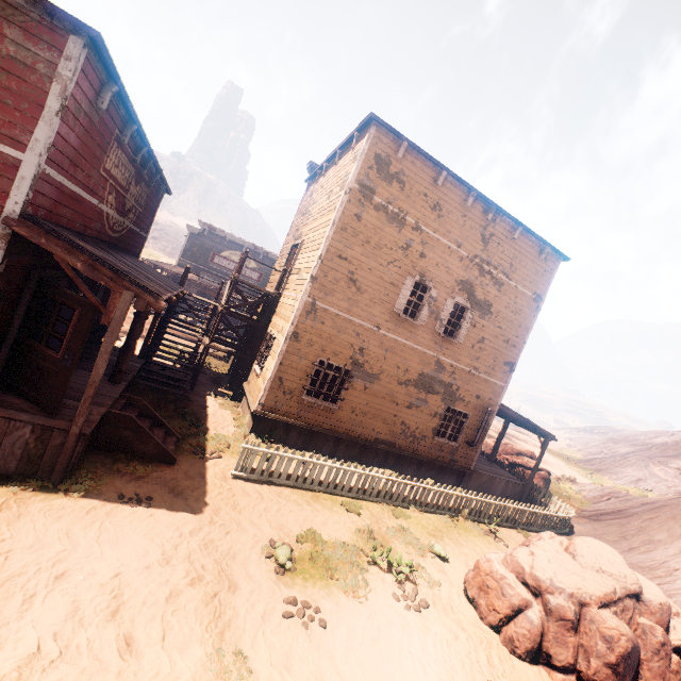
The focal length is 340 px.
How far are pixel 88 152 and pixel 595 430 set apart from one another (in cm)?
8919

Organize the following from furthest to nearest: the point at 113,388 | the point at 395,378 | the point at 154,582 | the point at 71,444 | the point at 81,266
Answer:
the point at 395,378 > the point at 113,388 > the point at 71,444 > the point at 81,266 > the point at 154,582

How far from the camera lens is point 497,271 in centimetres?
1376

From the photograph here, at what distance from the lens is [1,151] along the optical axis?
507cm

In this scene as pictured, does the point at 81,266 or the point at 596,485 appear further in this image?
the point at 596,485

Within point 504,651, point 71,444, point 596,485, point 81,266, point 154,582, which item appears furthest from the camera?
point 596,485

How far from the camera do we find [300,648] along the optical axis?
4.83 meters

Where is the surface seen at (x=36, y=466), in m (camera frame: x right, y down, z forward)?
(-5.26, 2.18, 5.89)

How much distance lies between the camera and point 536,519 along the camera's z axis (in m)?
13.6

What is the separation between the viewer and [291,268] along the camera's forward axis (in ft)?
45.8

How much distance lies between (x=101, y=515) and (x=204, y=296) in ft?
93.7

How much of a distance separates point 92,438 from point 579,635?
10.4 meters

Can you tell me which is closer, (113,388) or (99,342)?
(113,388)

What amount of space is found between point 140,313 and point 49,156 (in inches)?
152

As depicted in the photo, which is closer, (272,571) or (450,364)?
(272,571)

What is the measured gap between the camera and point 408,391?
13.2 metres

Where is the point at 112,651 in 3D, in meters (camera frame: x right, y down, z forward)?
(-2.61, 3.55, 3.89)

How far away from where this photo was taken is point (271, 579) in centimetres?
584

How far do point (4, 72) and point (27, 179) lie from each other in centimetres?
145

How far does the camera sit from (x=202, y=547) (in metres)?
5.91

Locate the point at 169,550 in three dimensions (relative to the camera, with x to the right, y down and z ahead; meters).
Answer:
(-2.79, 3.44, 5.57)

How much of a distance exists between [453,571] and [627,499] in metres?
20.2

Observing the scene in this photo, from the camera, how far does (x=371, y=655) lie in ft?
17.1
